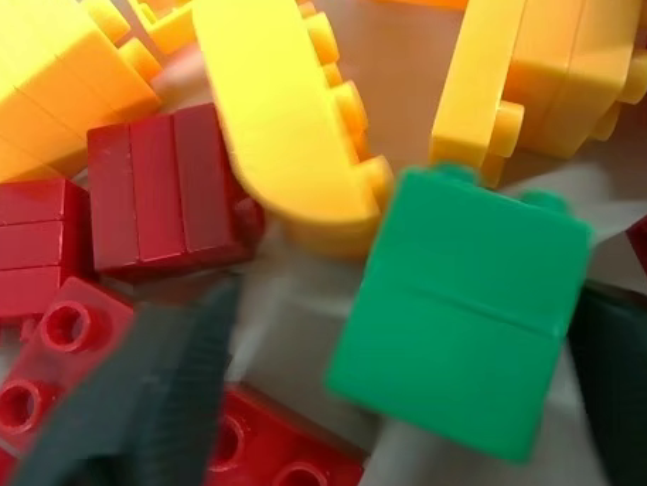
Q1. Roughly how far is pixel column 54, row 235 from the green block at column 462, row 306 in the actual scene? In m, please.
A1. The distance is about 0.080 m.

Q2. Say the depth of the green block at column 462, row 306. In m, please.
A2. That's 0.083 m.

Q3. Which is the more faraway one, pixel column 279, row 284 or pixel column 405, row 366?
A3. pixel column 279, row 284

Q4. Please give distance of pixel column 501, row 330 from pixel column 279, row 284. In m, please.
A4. It's about 0.051 m.

